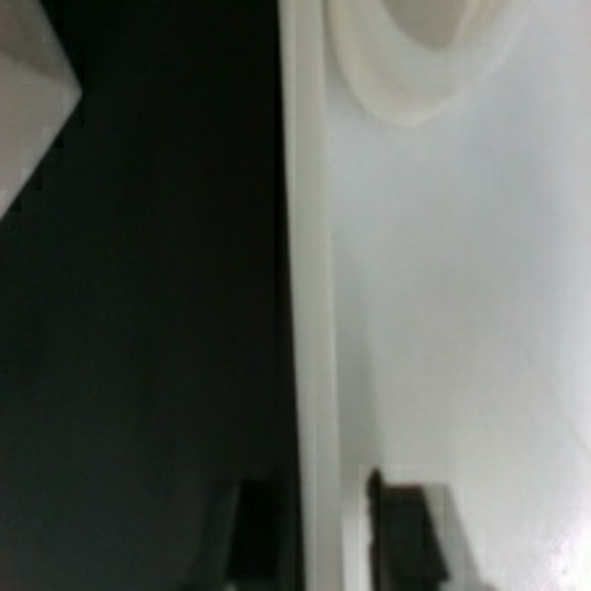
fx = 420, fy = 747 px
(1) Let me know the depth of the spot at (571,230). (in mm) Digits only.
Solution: 95
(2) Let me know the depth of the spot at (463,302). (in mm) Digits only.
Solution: 102
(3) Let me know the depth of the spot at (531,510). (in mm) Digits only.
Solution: 99
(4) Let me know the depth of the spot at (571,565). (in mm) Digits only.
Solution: 99
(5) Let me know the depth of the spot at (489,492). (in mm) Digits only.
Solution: 101
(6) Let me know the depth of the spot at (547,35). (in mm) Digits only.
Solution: 93
